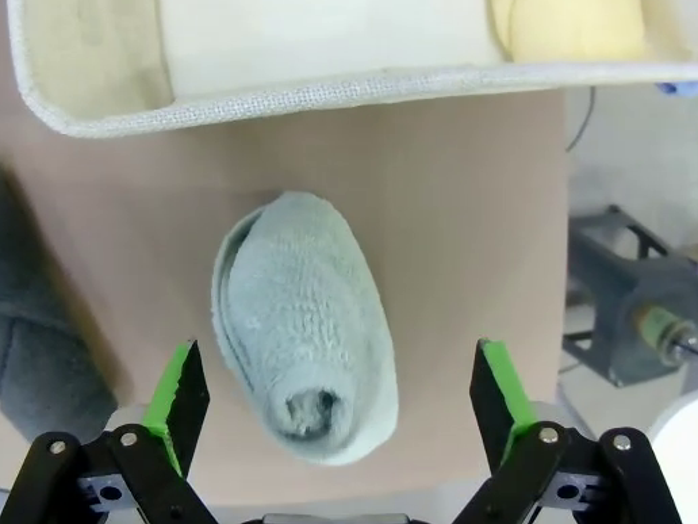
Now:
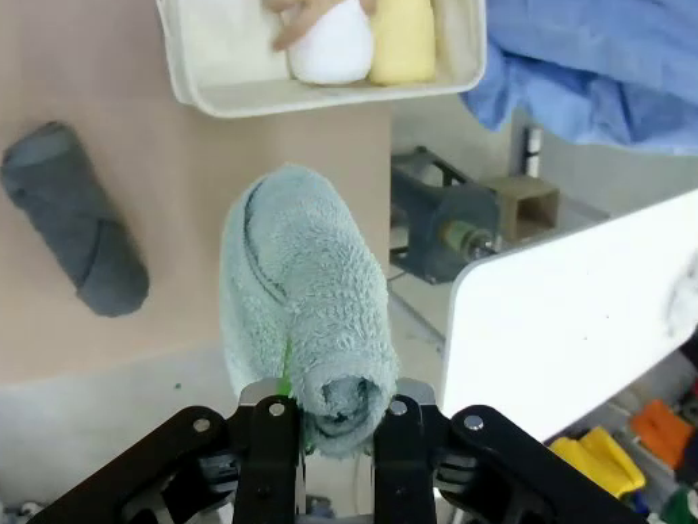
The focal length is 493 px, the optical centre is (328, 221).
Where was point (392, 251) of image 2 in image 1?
[568, 336]
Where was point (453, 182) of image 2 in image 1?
[651, 252]
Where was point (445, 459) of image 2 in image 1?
on the gripper
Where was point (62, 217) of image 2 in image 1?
out of view
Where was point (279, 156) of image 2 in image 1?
[354, 224]
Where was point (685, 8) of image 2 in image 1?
out of view
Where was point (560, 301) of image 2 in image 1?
out of view
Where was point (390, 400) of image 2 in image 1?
on the gripper
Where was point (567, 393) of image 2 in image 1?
out of view
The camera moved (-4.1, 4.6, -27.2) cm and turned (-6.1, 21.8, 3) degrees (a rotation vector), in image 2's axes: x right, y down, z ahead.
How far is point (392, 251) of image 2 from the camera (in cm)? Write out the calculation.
Match in image 1: (568, 336)
Lens distortion: too large to triangulate
Depth ≈ 154.2 cm
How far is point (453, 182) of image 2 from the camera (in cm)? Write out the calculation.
Match in image 1: (651, 252)
Lens distortion: too large to triangulate
Depth ≈ 161.1 cm
